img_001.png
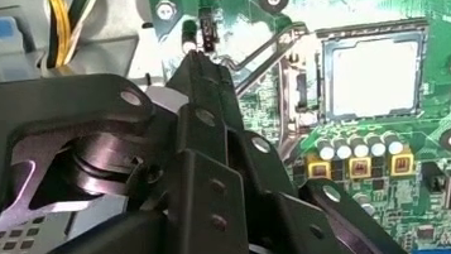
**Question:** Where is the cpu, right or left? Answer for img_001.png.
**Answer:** right

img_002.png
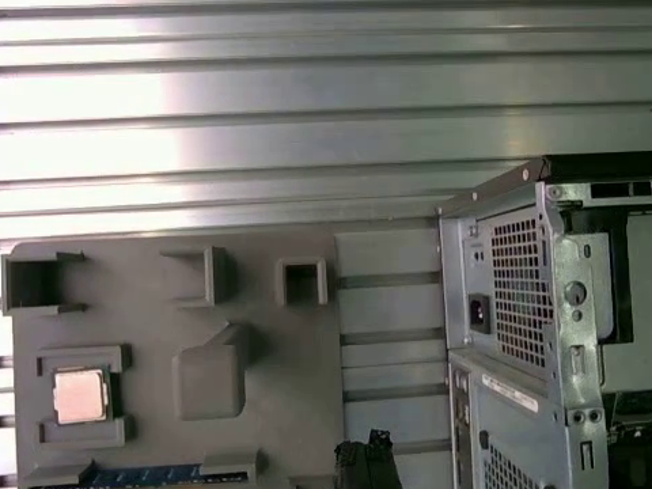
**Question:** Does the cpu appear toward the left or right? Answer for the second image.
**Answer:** left

